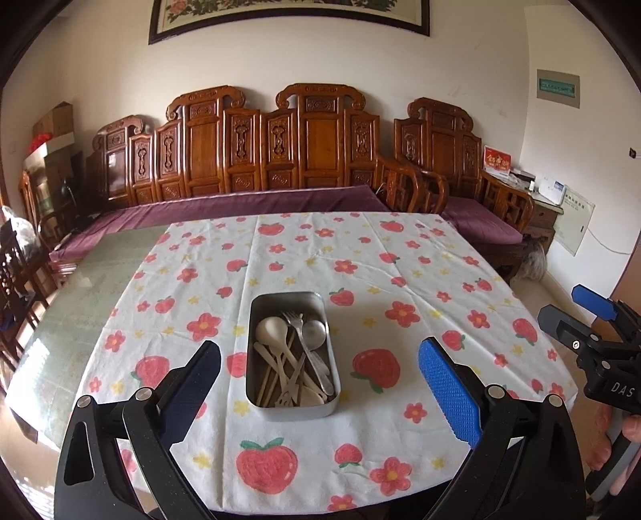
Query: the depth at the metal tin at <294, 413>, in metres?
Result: It's about 0.273 metres away.
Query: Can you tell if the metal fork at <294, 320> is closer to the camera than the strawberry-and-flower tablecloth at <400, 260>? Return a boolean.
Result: True
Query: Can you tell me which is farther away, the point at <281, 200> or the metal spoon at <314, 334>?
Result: The farther one is the point at <281, 200>.
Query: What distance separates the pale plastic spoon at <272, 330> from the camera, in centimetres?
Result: 37.2 centimetres.
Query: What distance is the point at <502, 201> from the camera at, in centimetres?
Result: 119.1 centimetres.
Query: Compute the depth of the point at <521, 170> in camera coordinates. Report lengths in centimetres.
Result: 144.6 centimetres or so.
